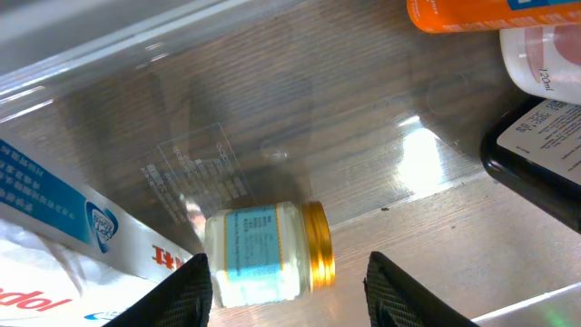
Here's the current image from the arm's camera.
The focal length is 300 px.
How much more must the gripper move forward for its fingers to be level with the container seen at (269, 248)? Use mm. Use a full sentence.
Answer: Only counting the approach direction, the container seen at (269, 248) is forward of the fingertip plane by 20 millimetres.
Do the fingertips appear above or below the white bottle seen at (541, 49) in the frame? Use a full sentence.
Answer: In the frame, the fingertips are below the white bottle seen at (541, 49).
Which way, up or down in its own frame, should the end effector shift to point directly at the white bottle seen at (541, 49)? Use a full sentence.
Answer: In the end effector's frame, the vertical direction toward the white bottle seen at (541, 49) is up.
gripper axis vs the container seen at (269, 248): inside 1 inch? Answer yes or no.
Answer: Yes
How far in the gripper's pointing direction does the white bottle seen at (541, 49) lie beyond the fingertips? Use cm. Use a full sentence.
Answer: For the fingertips to be even with the white bottle seen at (541, 49), the arm must advance 4.5 centimetres.
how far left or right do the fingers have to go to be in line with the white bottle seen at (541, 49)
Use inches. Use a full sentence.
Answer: In the left-right direction, the white bottle seen at (541, 49) is displaced from the claw by 3.7 inches right.
